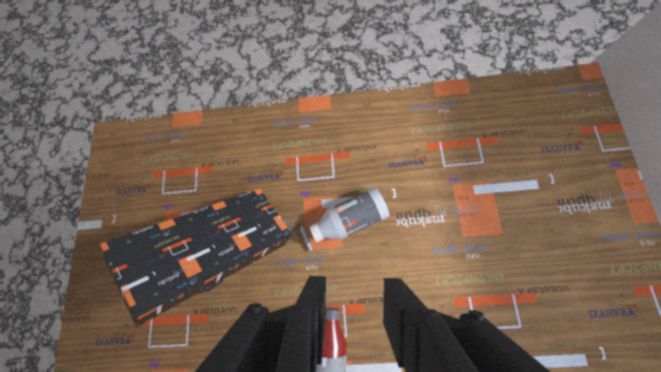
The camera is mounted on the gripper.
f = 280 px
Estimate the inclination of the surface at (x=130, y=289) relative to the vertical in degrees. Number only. 50
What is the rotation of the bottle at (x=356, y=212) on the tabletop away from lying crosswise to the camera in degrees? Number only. 25
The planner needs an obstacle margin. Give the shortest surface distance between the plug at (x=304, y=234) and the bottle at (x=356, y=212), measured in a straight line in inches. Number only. 0.5
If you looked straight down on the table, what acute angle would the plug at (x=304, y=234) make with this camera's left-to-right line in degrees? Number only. 65
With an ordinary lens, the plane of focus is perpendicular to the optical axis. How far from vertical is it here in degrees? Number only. 74
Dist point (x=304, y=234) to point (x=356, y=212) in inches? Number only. 4.3
